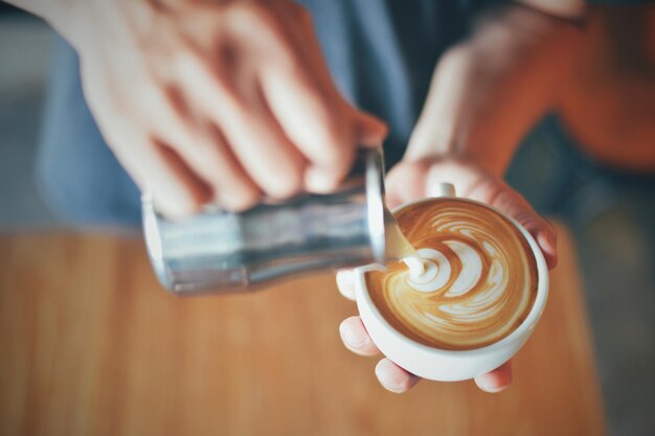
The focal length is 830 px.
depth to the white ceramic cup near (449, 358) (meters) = 0.390
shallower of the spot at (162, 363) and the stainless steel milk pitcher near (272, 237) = stainless steel milk pitcher near (272, 237)
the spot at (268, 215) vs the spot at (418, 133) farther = spot at (418, 133)
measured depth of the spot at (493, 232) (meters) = 0.435
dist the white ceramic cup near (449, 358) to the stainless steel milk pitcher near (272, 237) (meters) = 0.104
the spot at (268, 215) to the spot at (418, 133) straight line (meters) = 0.138
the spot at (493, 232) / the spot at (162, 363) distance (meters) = 0.211
